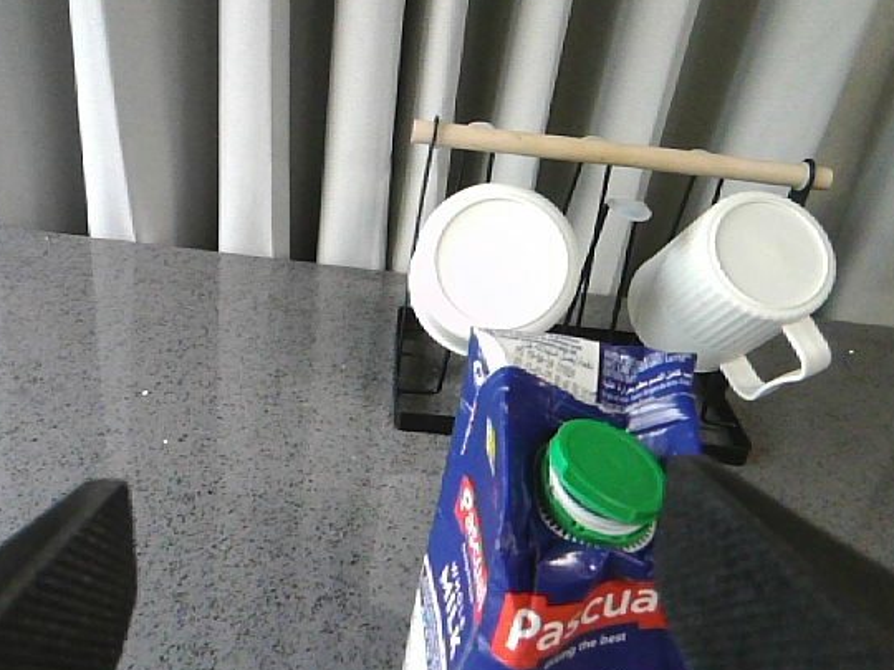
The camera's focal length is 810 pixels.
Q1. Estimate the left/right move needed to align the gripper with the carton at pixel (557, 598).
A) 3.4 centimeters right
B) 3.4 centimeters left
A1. A)

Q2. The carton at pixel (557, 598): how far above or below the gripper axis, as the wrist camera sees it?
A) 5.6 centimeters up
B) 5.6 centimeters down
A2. B)

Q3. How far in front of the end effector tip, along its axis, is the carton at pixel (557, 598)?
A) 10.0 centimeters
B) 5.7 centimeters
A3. B)

